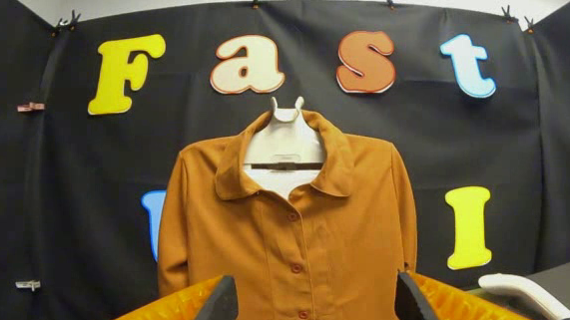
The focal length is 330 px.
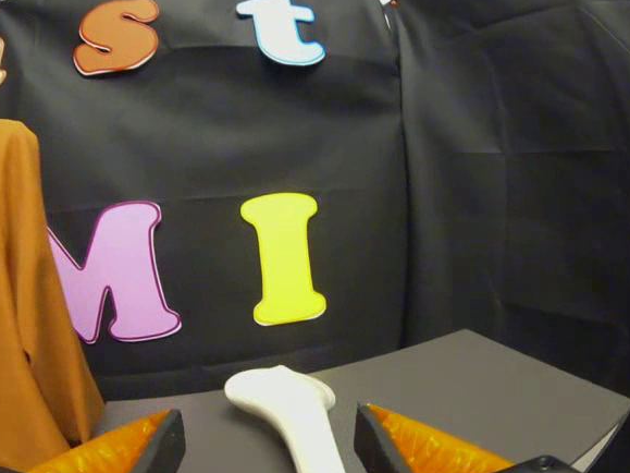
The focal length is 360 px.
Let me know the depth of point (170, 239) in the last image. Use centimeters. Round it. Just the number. 69
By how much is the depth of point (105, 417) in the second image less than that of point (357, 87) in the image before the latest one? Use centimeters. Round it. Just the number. 71
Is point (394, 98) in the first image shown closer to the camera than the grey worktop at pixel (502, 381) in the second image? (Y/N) N
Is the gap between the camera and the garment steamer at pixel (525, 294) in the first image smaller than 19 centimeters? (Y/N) N
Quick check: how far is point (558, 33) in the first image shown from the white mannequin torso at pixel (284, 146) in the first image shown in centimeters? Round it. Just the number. 134
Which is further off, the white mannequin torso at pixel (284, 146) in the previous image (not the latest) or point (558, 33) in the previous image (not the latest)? point (558, 33) in the previous image (not the latest)
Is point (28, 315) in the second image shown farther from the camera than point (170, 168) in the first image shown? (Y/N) N
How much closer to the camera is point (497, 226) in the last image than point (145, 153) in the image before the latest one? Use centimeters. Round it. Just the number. 14
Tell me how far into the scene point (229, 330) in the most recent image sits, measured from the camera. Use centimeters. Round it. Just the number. 74
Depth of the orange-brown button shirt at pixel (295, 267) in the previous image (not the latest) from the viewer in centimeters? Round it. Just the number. 50
